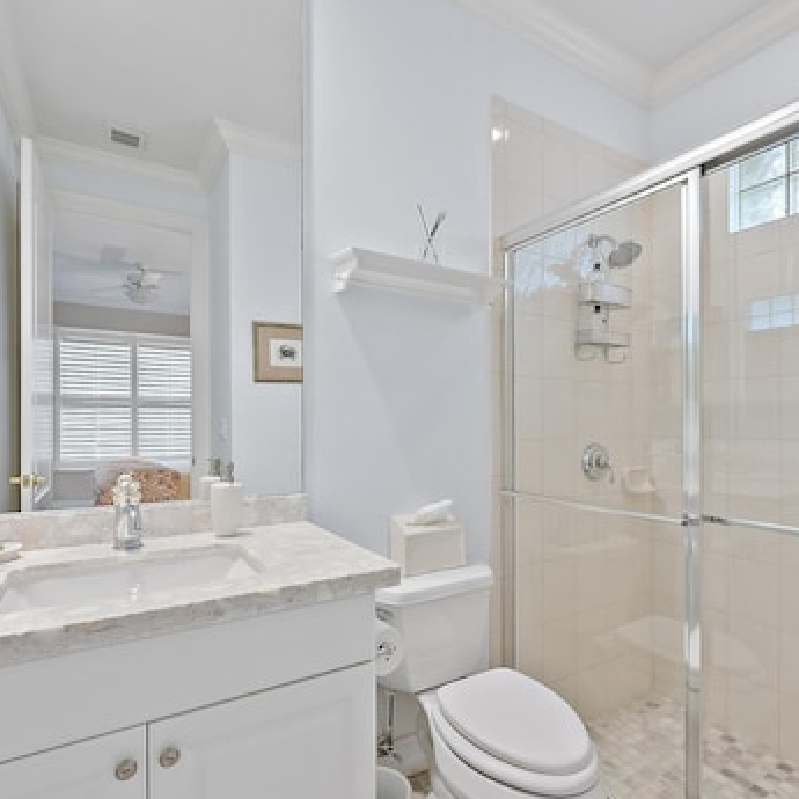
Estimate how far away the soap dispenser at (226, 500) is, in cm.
136.0
